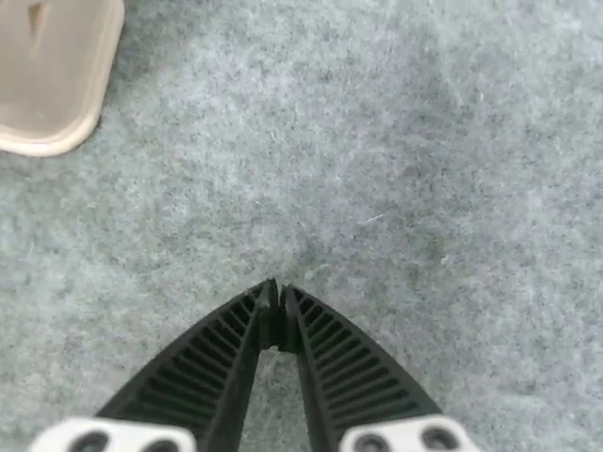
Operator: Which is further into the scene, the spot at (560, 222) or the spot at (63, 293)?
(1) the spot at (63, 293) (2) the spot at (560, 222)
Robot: (2)
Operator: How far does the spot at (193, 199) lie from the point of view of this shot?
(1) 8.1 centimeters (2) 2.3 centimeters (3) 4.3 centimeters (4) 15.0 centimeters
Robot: (4)
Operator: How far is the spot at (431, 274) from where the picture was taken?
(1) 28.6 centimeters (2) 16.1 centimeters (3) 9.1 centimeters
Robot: (2)
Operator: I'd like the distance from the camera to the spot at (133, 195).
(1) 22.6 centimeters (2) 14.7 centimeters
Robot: (2)
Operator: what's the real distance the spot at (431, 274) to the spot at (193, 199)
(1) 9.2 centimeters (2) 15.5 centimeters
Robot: (1)
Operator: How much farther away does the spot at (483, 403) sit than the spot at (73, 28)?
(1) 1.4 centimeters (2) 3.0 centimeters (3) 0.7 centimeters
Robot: (2)
